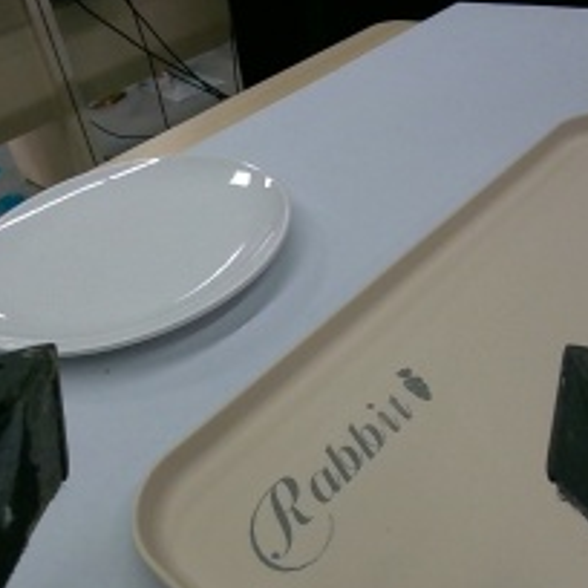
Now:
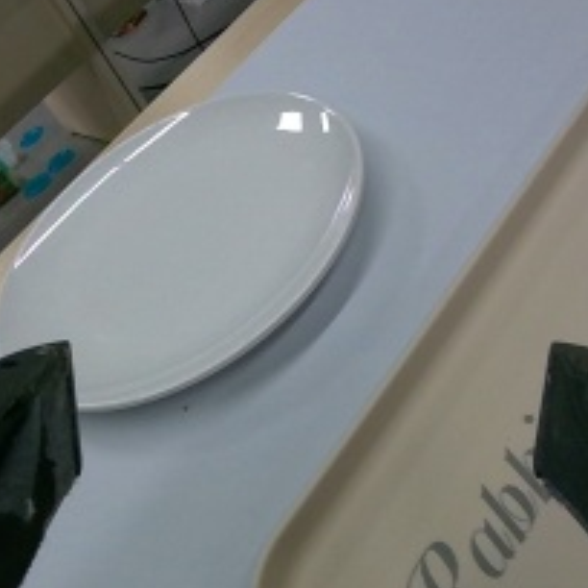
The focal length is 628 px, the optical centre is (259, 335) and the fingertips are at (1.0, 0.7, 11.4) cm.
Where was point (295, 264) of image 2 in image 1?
[221, 279]
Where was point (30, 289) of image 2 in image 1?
out of view
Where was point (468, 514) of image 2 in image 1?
[313, 462]
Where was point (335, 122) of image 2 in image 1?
[275, 185]
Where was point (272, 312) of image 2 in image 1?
[196, 305]
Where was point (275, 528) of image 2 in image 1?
[157, 458]
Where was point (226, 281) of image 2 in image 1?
[162, 283]
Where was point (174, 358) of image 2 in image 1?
[104, 332]
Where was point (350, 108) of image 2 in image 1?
[286, 182]
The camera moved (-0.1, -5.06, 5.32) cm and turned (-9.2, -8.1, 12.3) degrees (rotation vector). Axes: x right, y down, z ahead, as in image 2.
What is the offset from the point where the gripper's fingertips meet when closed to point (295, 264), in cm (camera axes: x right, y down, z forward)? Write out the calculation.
In image 1: (221, 279)
Lens distortion: small
Without the rotation = (221, 279) rotated by (9.2, 8.1, -12.3) degrees = (287, 176)
Disparity in y = 176 - 264 = -88 px
Pixels from centre = 176 - 335 = -159 px
Depth = (focal length · move down - pixels from centre · move ahead) / disparity = (628 · (-5.06) - (-159) · 5.32) / (-88) = (-3177.68 - (-845.88)) / (-88) = -2331.8 / (-88) = 26.5 cm
Right of the camera = (x - centre x) · depth / focal length = (295 - 259) · 26.5 / 628 = 1.5 cm
Down from the camera = (y - centre y) · depth / focal length = (264 - 335) · 26.5 / 628 = -3.0 cm
Offset = (right, down, depth) - fingertips = (1.5, -3.0, 26.5) - (1.0, 0.7, 11.4) = (0.5, -3.7, 15.1) cm
Would closing now pinch that exact spot? no
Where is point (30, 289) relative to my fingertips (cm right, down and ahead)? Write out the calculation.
In image 1: out of view, so can't triangulate
Depth ≈ 34.0 cm
Right of the camera = (x - centre x) · depth / focal length = (30 - 259) · 34.0 / 628 = -12.4 cm
Down from the camera = (y - centre y) · depth / focal length = (289 - 335) · 34.0 / 628 = -2.5 cm
Offset = (right, down, depth) - fingertips = (-12.4, -2.5, 34.0) - (1.0, 0.7, 11.4) = (-13.4, -3.2, 22.6) cm
Would closing now pinch that exact spot? no
